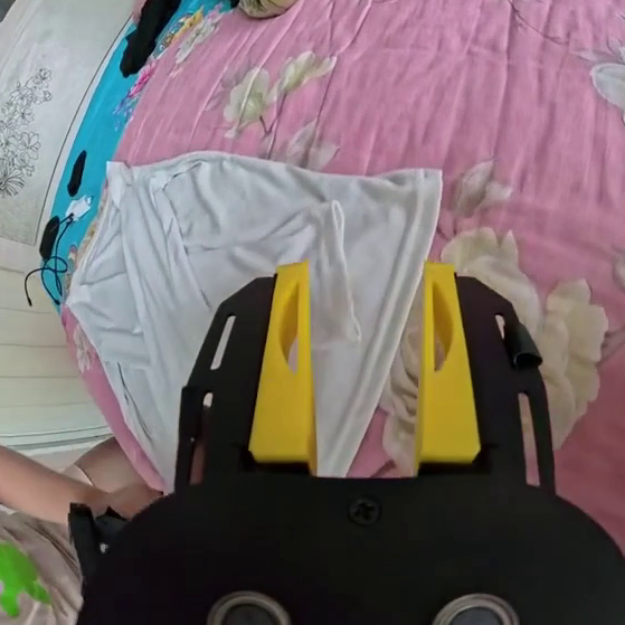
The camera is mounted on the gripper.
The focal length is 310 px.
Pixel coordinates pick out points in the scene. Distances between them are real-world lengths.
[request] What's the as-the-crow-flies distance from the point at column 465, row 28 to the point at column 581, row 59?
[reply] It's about 11.6 centimetres.
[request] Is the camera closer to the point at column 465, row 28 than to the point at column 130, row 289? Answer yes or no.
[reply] Yes
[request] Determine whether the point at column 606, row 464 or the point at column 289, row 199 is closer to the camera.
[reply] I'd say the point at column 606, row 464.
